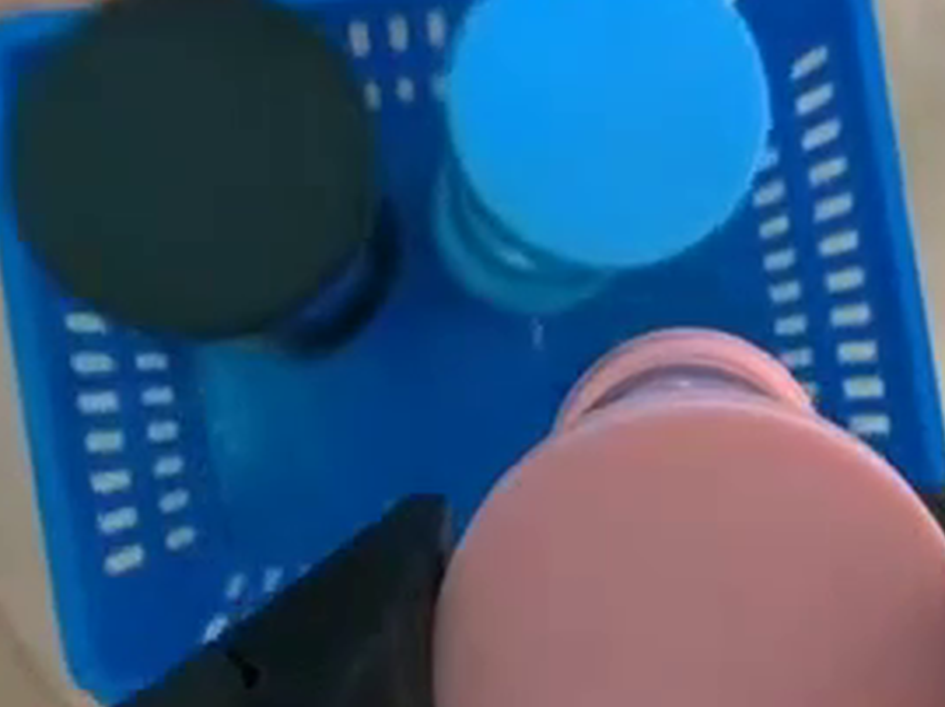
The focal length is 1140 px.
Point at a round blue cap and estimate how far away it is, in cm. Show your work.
Location: (610, 82)
Edge pixels: (448, 121), (769, 98)
Span in pixels = sqrt((769 - 448)^2 + (121 - 98)^2) = 322 px
True span: about 4.3 cm
Distance from the camera = focal length * true span / span in pixels = 1140 * 4.3 / 322 = 15.2 cm
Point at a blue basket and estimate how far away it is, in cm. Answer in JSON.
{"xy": [222, 453], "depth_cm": 23.7}
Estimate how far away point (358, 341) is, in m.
0.241
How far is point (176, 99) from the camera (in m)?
0.142
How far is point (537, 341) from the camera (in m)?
0.245
